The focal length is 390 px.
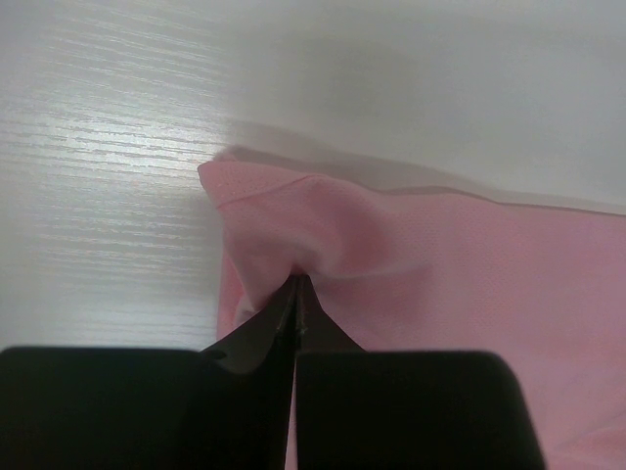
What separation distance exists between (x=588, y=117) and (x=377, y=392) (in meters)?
0.17

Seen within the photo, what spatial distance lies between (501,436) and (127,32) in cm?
14.1

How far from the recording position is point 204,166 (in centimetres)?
13.3

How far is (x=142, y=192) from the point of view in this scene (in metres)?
0.13

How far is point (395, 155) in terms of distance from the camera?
0.14 meters

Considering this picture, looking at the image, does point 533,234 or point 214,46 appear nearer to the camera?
point 214,46

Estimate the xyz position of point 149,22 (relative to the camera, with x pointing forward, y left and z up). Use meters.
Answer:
(0.120, 0.052, 0.068)

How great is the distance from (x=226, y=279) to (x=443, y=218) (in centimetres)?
8.3

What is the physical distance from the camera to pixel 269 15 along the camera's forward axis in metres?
0.12

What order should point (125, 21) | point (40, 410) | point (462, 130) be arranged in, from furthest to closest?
point (462, 130), point (125, 21), point (40, 410)

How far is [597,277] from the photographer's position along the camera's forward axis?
16.2cm

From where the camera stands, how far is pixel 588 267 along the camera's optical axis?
16.0cm

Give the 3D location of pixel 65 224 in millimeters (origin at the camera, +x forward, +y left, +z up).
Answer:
(134, 87, 5)

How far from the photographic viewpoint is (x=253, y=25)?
0.12 m

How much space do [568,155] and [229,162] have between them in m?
0.13

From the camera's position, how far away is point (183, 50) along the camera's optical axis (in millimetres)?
123

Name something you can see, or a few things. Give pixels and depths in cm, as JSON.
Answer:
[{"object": "pink cloth", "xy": [440, 255], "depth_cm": 14.6}]

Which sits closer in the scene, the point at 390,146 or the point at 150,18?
the point at 150,18
